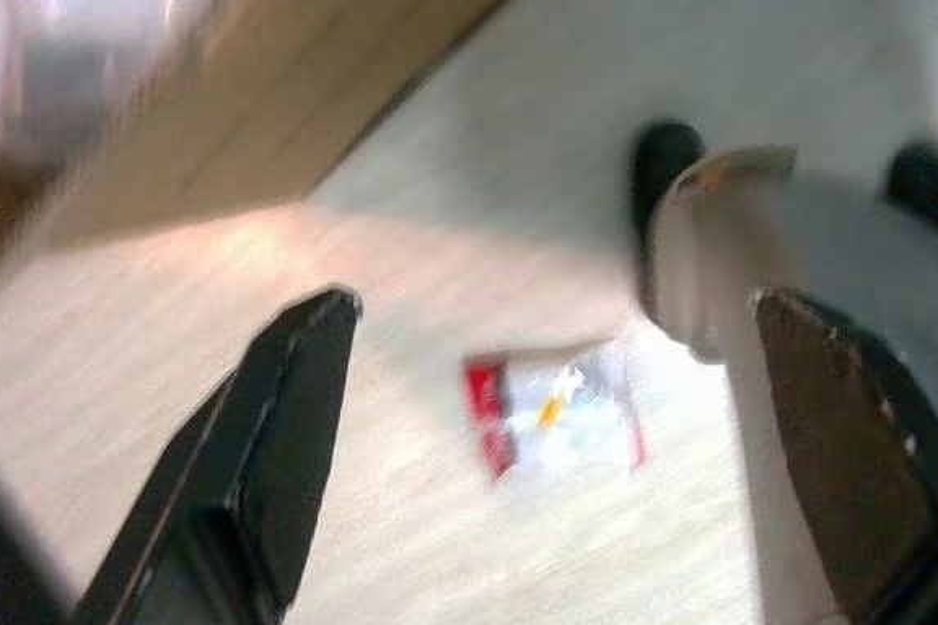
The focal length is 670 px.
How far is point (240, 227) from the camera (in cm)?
65.7
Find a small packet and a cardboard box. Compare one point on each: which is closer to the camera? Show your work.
Small packet: pixel (551, 410), depth ≈ 63.0 cm
Cardboard box: pixel (233, 124), depth ≈ 36.0 cm
Comparison: 36.0 < 63.0
Answer: cardboard box
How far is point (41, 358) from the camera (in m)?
0.713
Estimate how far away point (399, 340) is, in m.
0.649
